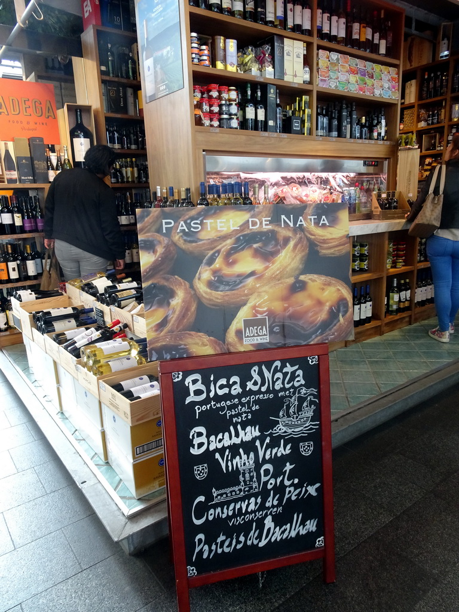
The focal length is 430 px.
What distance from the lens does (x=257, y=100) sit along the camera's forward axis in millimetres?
3705

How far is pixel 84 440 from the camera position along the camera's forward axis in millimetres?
2432

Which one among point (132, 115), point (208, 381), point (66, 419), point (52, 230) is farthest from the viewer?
point (132, 115)

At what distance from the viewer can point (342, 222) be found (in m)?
1.49

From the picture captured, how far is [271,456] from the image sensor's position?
153cm

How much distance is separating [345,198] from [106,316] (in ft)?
9.08

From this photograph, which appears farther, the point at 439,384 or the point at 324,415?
the point at 439,384

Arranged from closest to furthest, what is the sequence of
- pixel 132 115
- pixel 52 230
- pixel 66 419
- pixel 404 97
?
pixel 66 419
pixel 52 230
pixel 132 115
pixel 404 97

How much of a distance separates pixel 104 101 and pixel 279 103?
1934 millimetres

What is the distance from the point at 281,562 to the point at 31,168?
433 cm

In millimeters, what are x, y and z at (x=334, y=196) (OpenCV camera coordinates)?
(1073, -1115, 4324)

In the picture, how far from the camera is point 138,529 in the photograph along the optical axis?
178 centimetres

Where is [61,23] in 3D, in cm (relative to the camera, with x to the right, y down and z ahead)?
(-212, -358, 539)

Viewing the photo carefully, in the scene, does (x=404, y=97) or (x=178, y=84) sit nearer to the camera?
(x=178, y=84)

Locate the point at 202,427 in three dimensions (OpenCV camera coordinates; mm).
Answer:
(-91, 409, 1431)

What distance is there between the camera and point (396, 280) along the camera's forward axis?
4.34 metres

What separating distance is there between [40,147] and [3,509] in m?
3.60

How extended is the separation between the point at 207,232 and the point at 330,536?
121 centimetres

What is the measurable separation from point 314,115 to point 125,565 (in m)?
3.82

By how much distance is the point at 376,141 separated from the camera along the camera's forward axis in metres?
4.60

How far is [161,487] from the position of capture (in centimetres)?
200

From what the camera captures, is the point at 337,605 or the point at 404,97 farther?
the point at 404,97

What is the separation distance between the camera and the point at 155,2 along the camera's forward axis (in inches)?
130
